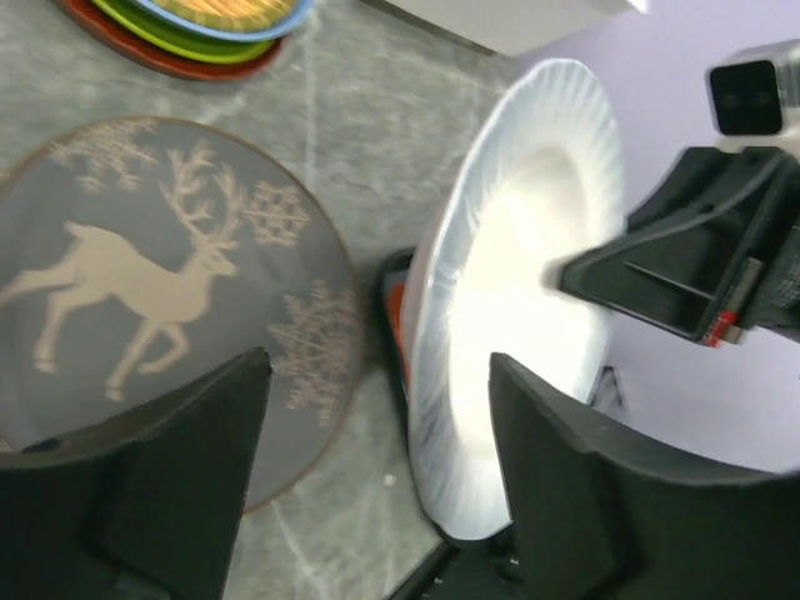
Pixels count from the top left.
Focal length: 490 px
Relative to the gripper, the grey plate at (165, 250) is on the left.
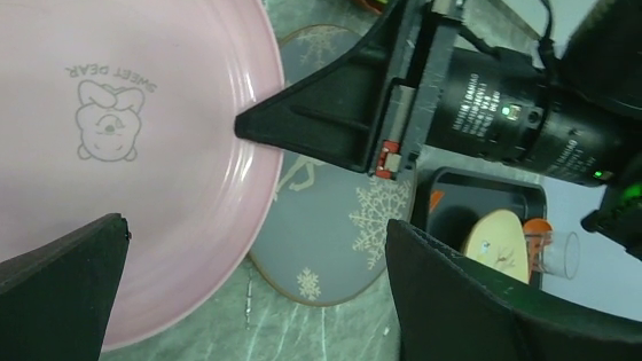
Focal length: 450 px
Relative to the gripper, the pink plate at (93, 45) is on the left.
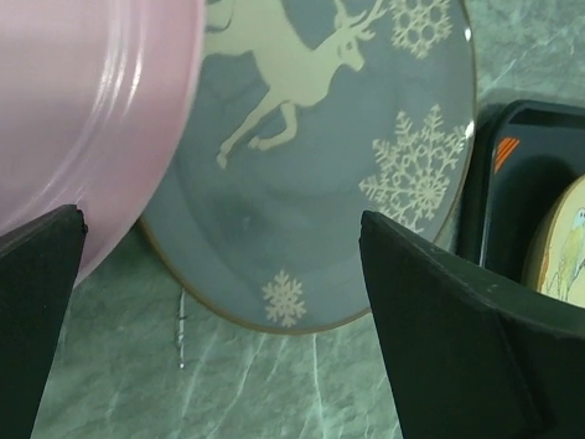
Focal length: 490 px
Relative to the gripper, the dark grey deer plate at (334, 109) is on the right.
